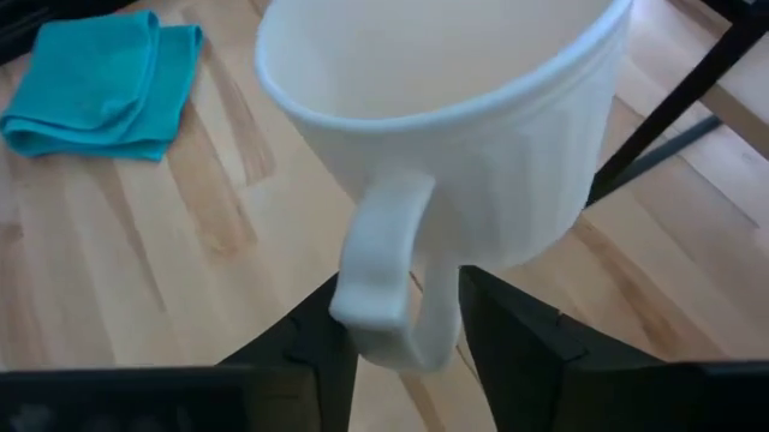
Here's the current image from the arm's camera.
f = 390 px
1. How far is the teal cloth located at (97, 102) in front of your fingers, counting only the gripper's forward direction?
around 28.0 centimeters
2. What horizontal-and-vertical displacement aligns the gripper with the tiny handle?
0.6 centimeters to the left / 0.2 centimeters down
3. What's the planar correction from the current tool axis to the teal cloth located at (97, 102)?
27.9 centimeters to the left / 2.8 centimeters up
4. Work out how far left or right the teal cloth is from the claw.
27.9 centimeters to the left
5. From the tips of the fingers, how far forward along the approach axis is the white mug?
around 4.6 centimeters
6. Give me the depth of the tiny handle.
around 8.6 centimeters
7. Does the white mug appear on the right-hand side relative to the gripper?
nope
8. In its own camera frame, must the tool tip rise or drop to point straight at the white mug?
up
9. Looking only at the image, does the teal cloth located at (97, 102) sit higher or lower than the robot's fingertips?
higher
